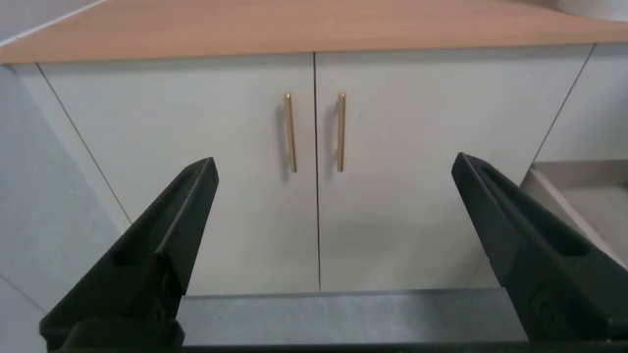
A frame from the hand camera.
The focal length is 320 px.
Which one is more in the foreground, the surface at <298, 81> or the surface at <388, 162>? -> The surface at <298, 81> is nearer the lens.
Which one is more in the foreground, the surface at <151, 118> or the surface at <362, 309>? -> The surface at <151, 118> is nearer the lens.
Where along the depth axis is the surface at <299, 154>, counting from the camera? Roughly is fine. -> Close to 536 mm.
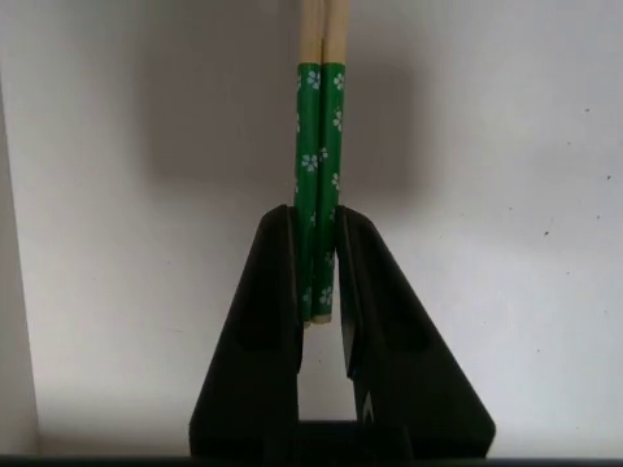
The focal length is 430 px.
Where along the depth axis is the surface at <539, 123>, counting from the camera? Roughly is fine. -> Close to 153 mm.
